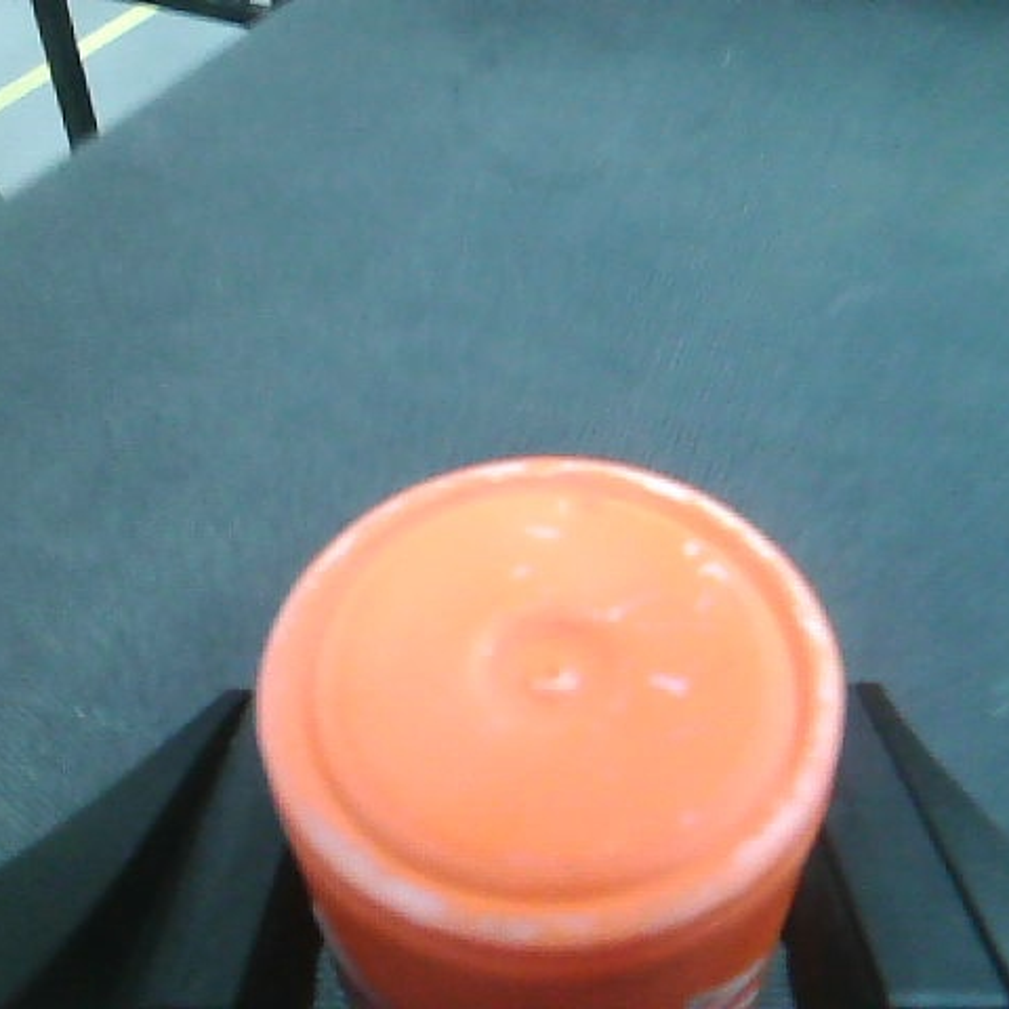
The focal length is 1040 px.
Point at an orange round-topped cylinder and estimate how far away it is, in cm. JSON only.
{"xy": [549, 684], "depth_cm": 8.0}
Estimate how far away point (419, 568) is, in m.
0.089
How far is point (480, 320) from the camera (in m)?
0.294
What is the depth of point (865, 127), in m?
0.394
